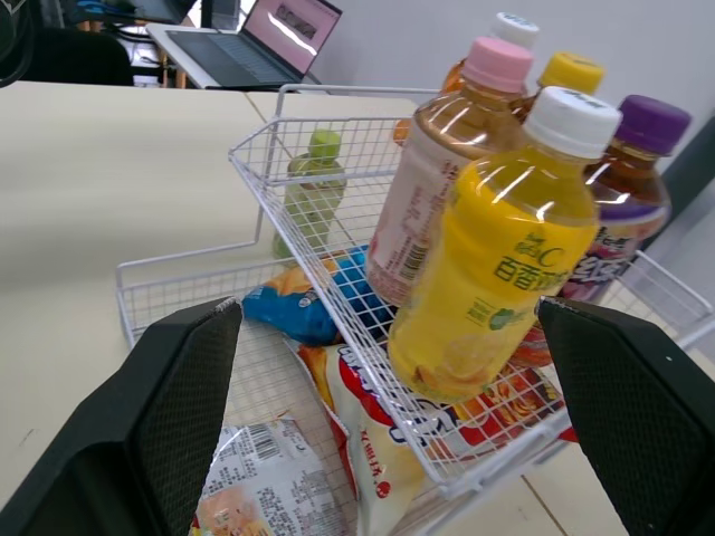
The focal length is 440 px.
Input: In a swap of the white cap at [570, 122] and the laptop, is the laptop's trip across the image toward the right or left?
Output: right
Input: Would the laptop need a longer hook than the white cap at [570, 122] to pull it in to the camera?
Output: yes
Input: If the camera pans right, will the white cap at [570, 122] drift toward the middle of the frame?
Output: yes
